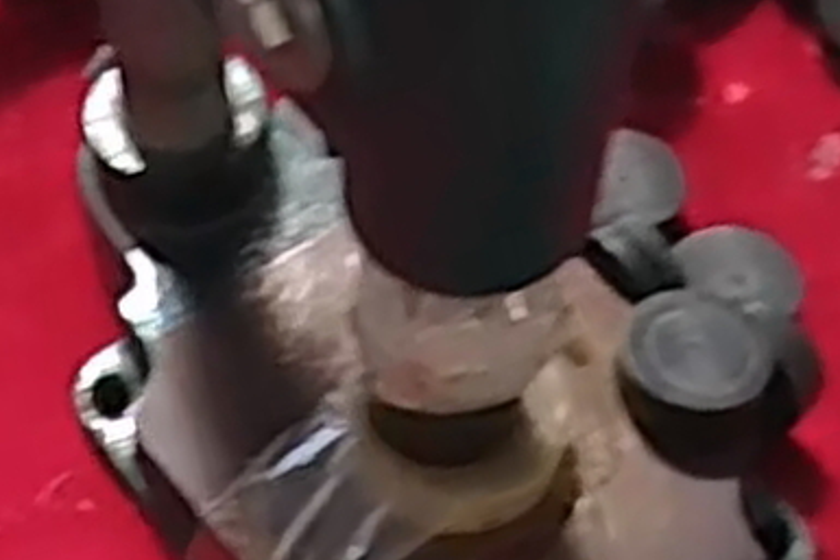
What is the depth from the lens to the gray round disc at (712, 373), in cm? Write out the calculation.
Opposite edges: (701, 292), (701, 478)
Actual span across the view: about 4.2 cm
Span in the image = 478 - 292 = 186 px
Focal length: about 1620 px
Distance = focal length * actual span / span in the image = 1620 * 4.2 / 186 = 36.6 cm
